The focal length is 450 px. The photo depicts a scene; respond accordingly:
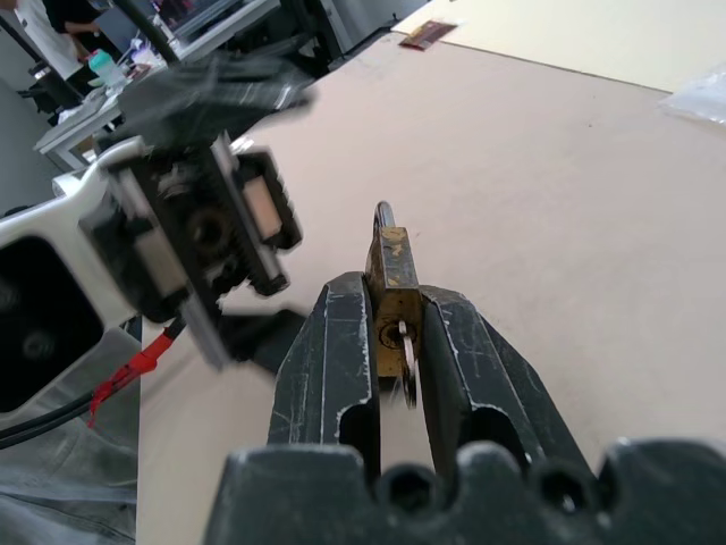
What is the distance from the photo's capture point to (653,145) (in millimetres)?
248

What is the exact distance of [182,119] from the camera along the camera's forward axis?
4.59 inches

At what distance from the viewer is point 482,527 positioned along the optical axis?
0.141ft

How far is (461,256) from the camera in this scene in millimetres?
258

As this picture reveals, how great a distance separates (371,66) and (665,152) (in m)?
0.387

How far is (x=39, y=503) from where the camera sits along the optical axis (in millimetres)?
509

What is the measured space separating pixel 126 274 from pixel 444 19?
0.539 metres

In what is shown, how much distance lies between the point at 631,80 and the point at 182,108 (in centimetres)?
30.3

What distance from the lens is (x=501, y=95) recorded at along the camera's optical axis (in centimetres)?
36.0

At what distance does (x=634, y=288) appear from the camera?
19.6 centimetres

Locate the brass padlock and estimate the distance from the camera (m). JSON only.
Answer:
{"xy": [394, 298], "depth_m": 0.086}

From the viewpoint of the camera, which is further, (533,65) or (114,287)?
(533,65)

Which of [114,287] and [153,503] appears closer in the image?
[114,287]

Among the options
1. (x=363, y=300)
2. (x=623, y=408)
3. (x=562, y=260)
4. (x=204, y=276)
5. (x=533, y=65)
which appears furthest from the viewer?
(x=533, y=65)

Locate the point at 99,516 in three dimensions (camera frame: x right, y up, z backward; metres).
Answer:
(-0.318, -0.305, -0.549)

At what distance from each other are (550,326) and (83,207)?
19.0 centimetres

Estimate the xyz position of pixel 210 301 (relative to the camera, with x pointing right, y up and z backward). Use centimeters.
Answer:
(-4.7, -1.0, -14.6)

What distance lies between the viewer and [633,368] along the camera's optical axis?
17.4cm

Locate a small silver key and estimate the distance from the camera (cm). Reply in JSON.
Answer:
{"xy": [407, 368], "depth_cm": 8.2}
